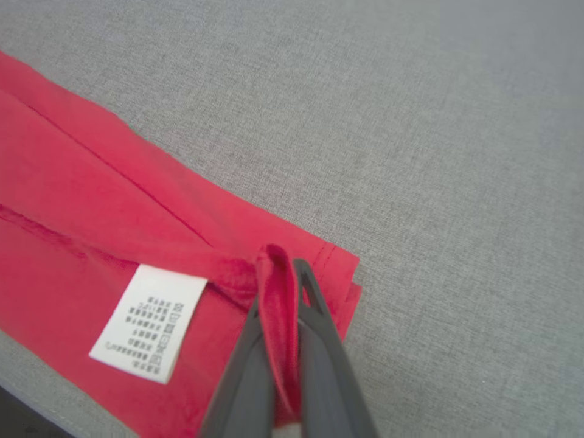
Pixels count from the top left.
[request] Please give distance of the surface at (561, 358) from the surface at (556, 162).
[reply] around 4.0 inches
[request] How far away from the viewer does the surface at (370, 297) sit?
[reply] around 5.6 inches
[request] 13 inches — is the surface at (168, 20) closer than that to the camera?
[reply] yes
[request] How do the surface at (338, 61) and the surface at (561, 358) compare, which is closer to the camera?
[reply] the surface at (561, 358)
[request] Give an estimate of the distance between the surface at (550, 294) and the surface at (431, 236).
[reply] around 2.5 inches
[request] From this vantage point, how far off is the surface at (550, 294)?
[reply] around 5.6 inches
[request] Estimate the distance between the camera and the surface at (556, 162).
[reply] around 6.4 inches
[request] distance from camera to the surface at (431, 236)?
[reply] around 5.9 inches
